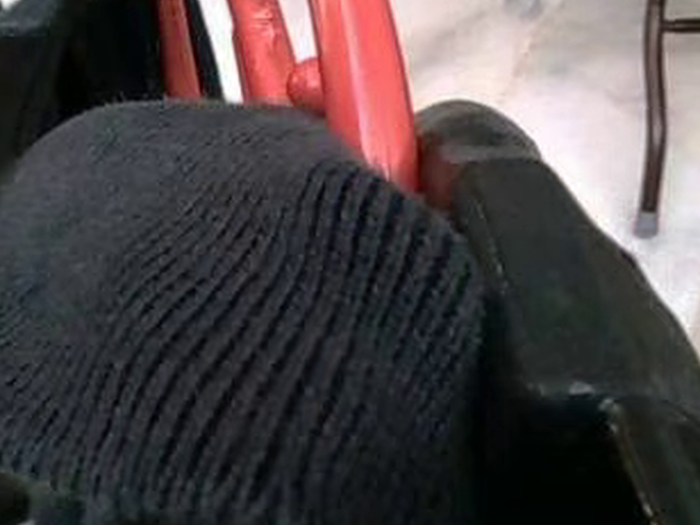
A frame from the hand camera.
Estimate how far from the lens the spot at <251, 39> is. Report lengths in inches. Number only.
5.3
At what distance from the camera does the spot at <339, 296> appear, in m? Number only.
0.060
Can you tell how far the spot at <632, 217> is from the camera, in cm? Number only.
105.0
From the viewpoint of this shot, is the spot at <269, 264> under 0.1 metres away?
yes
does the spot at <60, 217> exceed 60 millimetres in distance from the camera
yes
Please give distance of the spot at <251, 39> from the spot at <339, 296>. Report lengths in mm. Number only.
83
